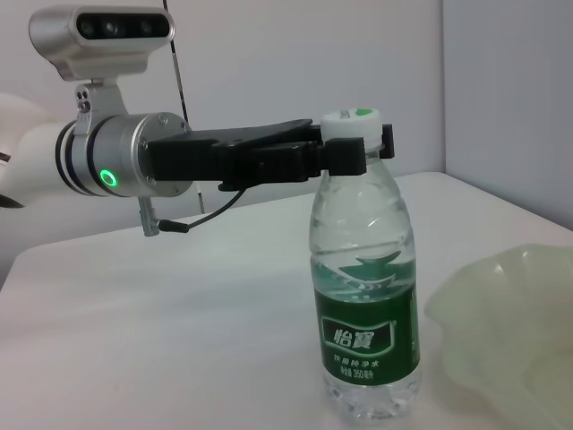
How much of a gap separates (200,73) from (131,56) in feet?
1.26

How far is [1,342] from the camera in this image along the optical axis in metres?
0.49

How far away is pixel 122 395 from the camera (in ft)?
1.31

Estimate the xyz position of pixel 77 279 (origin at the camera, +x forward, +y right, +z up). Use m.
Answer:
(0.594, -0.234, -0.069)

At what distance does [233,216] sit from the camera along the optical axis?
28.75 inches

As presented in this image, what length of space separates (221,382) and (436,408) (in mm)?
153

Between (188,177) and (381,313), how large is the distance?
0.431 ft

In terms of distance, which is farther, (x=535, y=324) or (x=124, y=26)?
(x=535, y=324)

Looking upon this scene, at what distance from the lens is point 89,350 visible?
18.08 inches

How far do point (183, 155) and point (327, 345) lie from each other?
139 millimetres

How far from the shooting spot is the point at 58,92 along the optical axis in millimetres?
668

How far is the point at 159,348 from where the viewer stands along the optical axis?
17.73 inches

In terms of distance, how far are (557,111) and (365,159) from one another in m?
0.40

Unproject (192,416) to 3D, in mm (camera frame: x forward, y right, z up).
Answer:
(371, -68, -136)

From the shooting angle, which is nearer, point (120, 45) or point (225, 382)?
point (120, 45)

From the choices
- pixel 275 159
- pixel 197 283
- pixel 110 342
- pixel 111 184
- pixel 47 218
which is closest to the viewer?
pixel 275 159

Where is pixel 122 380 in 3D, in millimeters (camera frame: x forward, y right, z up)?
(417, -130, -125)

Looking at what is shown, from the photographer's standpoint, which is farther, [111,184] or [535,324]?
[535,324]

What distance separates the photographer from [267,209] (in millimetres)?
744

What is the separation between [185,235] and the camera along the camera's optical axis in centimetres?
68.2

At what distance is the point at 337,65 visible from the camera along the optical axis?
2.442 feet

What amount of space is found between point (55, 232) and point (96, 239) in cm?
6.5

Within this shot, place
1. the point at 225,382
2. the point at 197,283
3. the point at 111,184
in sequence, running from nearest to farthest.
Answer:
the point at 111,184 → the point at 225,382 → the point at 197,283
